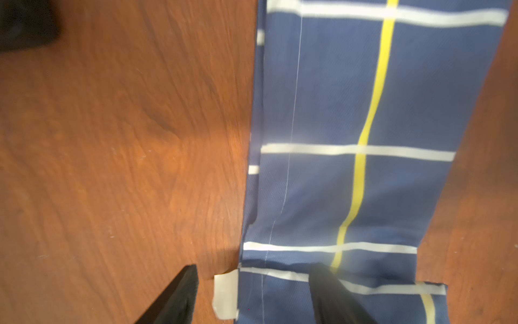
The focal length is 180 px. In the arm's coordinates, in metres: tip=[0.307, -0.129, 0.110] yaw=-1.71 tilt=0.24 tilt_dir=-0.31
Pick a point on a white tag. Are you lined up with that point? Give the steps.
White tag: pixel (225, 281)
Going straight down, the gripper lands at: (253, 191)
Offset right in the image ≈ -0.034 m
Offset up in the image ≈ -0.107 m
Image right, in the arm's axes = (cos(yaw), sin(yaw)) = (cos(-1.71), sin(-1.71)) = (-0.139, -0.990)
Image up, in the arm's axes = (-sin(yaw), cos(yaw)) = (0.990, -0.139)
Move = offset right × image right + offset up × image up = -0.034 × (-0.139, -0.990) + (-0.107) × (0.990, -0.139) = (-0.101, 0.049) m
Target = tip + move = (0.307, -0.129) + (-0.101, 0.049) = (0.206, -0.080) m
Distance to move = √((-0.101)² + 0.049²) = 0.112 m
Lined up (within 0.02 m)? 0.112 ≥ 0.02, so no
